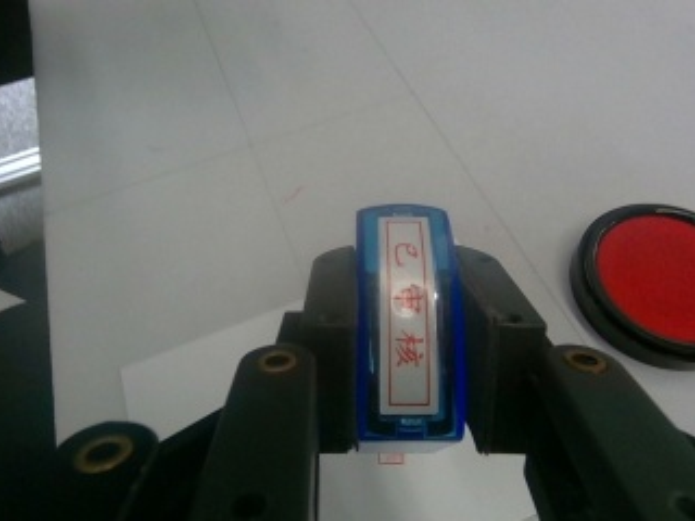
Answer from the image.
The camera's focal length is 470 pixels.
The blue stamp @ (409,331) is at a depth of 3.1 inches.
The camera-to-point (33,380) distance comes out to 8.2 inches.
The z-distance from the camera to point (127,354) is 7.6 inches.
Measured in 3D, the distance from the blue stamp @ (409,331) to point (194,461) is 1.5 inches.
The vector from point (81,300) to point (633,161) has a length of 10.3 inches.
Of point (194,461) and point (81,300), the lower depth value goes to point (194,461).
